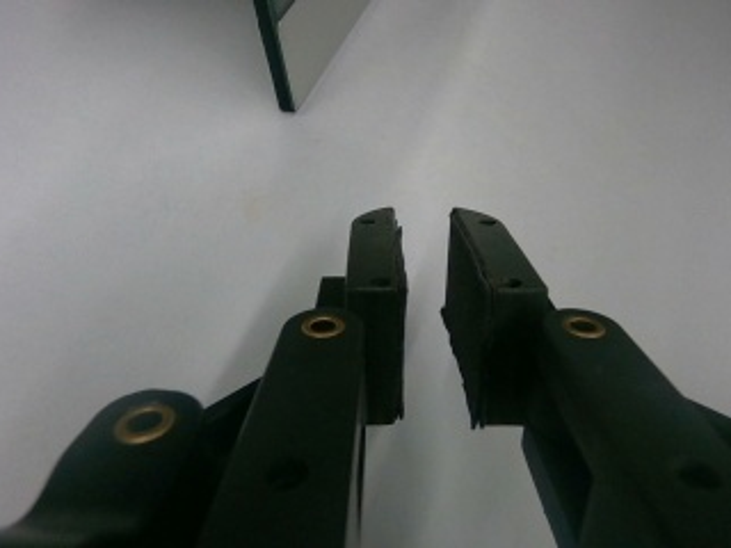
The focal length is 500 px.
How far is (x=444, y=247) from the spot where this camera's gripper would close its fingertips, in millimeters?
33

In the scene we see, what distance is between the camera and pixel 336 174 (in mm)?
145

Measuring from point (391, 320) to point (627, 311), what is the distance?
0.098 meters

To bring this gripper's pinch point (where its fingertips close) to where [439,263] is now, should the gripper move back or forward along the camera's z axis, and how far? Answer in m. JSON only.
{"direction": "forward", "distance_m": 0.027}

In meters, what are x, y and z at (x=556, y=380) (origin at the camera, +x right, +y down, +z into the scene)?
(0.026, 0.015, 0.067)

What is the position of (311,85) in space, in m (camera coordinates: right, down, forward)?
(-0.016, -0.059, 0.155)

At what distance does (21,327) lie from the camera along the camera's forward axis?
113mm

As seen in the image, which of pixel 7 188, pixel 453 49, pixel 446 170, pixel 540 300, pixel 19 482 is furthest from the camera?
pixel 453 49

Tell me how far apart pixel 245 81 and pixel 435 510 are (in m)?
0.131

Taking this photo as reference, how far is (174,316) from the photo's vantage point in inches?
4.73

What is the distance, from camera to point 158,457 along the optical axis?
55 mm

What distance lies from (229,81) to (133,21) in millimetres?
35

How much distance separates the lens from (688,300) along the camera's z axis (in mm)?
150

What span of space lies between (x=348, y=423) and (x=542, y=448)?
3.5cm

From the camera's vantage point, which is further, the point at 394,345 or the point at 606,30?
the point at 606,30

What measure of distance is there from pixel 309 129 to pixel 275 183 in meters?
0.022

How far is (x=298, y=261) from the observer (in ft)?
0.431

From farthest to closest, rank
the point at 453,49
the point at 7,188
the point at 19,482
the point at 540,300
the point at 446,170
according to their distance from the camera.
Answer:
the point at 453,49, the point at 446,170, the point at 7,188, the point at 19,482, the point at 540,300

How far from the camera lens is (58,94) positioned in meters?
0.138

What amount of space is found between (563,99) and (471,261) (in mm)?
120

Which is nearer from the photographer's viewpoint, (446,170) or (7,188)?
(7,188)

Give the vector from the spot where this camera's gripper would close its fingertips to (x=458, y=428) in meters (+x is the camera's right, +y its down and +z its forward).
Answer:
(0.013, 0.043, 0.014)

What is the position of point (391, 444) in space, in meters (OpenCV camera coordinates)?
(0.006, 0.040, 0.117)

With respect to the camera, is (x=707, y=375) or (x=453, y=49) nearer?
(x=707, y=375)

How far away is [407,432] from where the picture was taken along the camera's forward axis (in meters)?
0.119

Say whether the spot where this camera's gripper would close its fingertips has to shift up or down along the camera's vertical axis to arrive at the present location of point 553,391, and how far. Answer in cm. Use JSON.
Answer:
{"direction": "down", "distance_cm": 2.1}

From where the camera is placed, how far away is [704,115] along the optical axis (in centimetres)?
18.7
